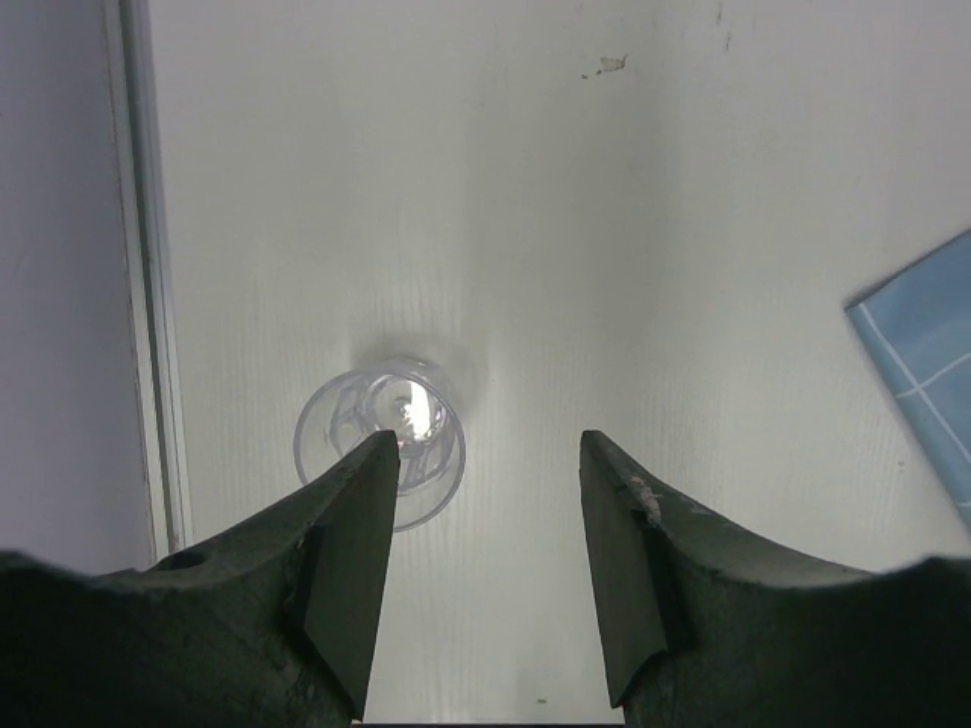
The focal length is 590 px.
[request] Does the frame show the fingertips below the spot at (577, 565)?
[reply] No.
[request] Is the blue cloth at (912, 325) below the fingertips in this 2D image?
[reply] No.
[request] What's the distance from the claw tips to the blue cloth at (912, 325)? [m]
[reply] The gap is 0.338 m.
